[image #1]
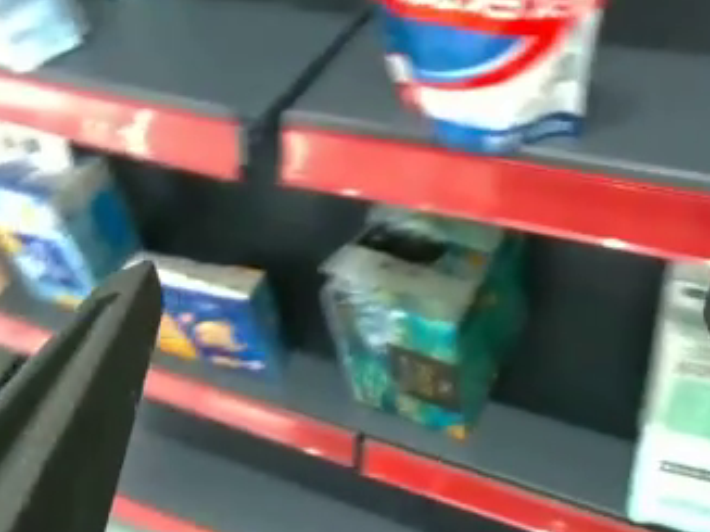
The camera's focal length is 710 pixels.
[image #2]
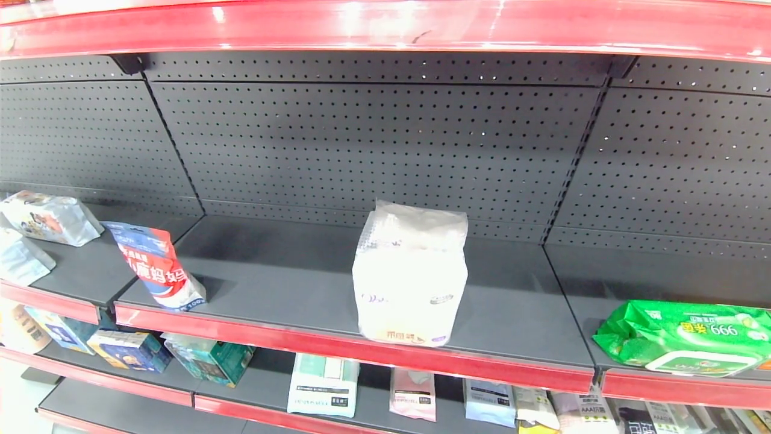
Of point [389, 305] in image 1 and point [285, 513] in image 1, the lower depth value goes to point [389, 305] in image 1.
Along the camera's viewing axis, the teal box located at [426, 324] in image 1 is 603 mm out.
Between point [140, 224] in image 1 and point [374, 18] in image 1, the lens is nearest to point [374, 18] in image 1.
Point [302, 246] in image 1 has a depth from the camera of 883 mm.
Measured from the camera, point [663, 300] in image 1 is 667 mm away.
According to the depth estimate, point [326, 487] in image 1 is 1047 mm from the camera.
